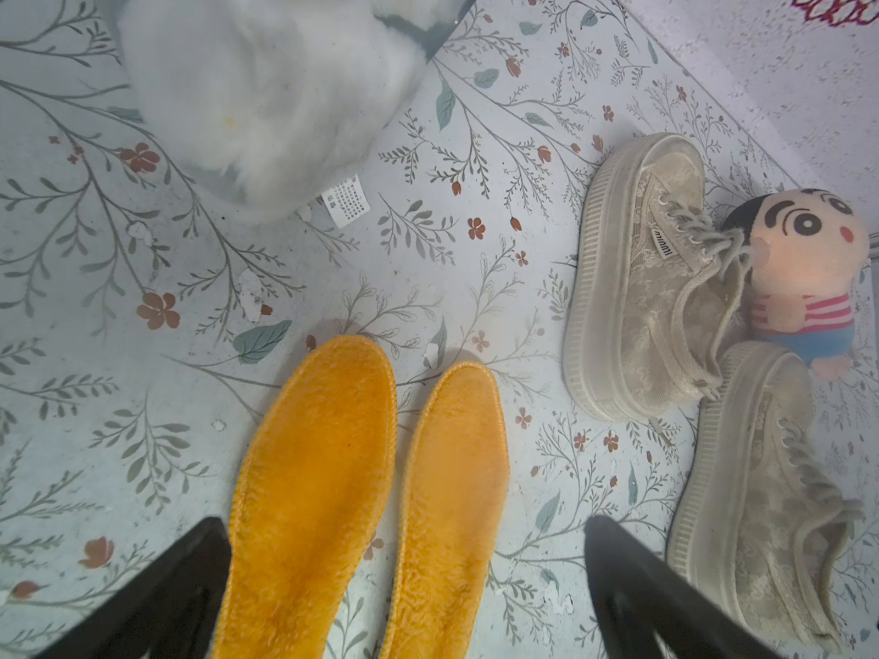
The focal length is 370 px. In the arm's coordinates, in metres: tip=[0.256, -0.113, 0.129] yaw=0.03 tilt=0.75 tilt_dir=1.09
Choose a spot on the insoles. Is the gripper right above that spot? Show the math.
Insoles: at (313, 485)
Where the gripper would land: (329, 463)
Offset right in the image ~ -0.008 m
Offset up in the image ~ -0.010 m
Image right, in the arm's axes = (cos(yaw), sin(yaw)) = (cos(0.03), sin(0.03)) = (1.000, 0.030)
Image up, in the arm's axes = (-sin(yaw), cos(yaw)) = (-0.030, 1.000)
Move = offset right * image right + offset up * image up = -0.008 * (1.000, 0.030) + (-0.010) * (-0.030, 1.000) = (-0.008, -0.010) m
New position = tip + move = (0.256, -0.113) + (-0.008, -0.010) = (0.248, -0.123) m
Length of the move = sqrt((-0.008)**2 + (-0.010)**2) = 0.013 m
Lined up (within 0.02 m)? 0.013 < 0.02, so yes
